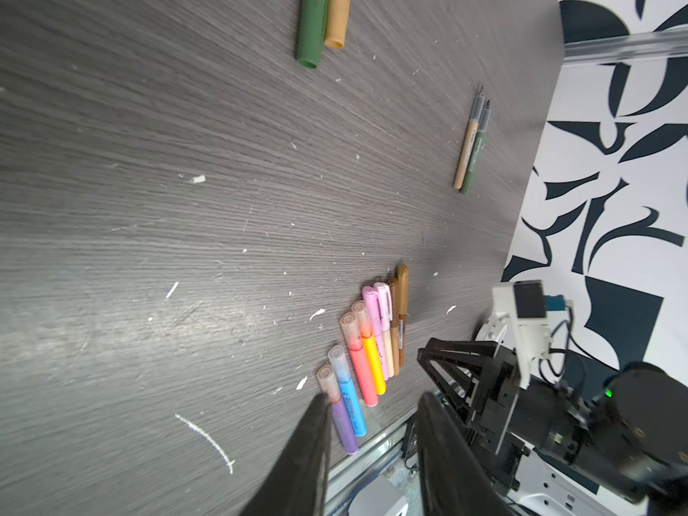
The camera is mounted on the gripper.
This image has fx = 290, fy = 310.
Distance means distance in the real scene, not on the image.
Between pixel (472, 164) and pixel (136, 438), the distance is 41 cm.
The range offset of pixel (472, 164) beyond pixel (136, 438) is 20 cm.
From the viewpoint, pixel (649, 188) is farther than pixel (141, 328) by approximately 38 cm.
